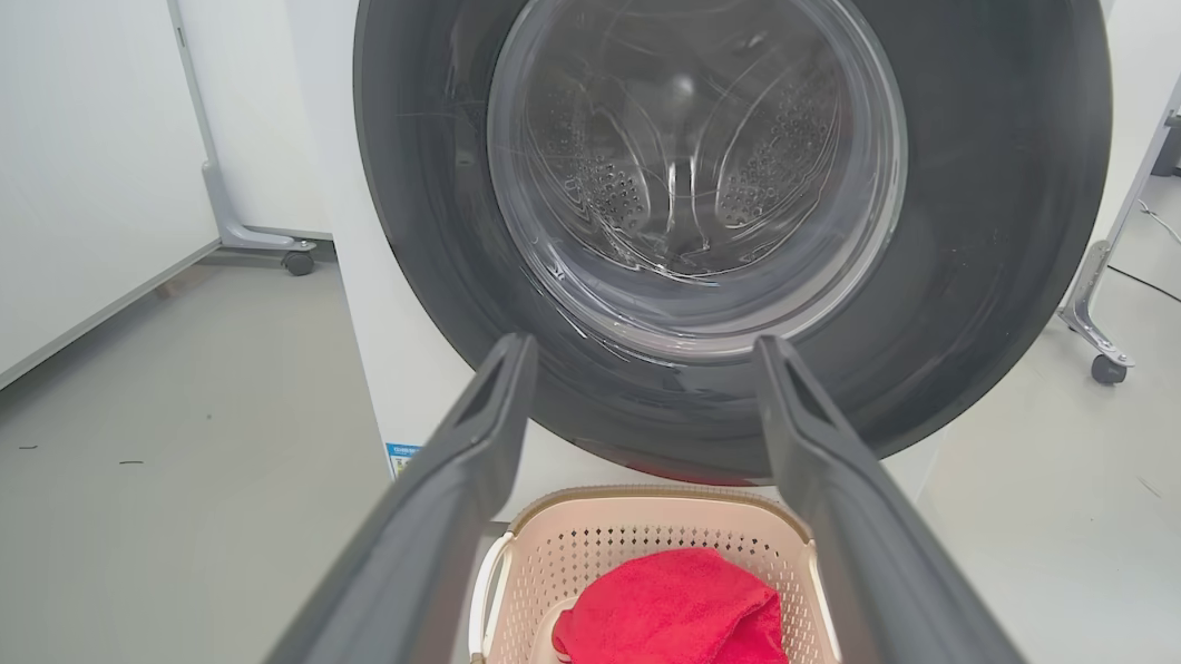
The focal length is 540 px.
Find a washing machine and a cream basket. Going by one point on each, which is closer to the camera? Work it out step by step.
Washing machine: pixel (705, 96), depth ≈ 41.8 cm
Cream basket: pixel (592, 528), depth ≈ 52.1 cm
Comparison: 41.8 < 52.1
Closer to the camera: washing machine
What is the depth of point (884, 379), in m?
0.367
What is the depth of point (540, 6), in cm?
37.0
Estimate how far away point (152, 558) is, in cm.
55.9
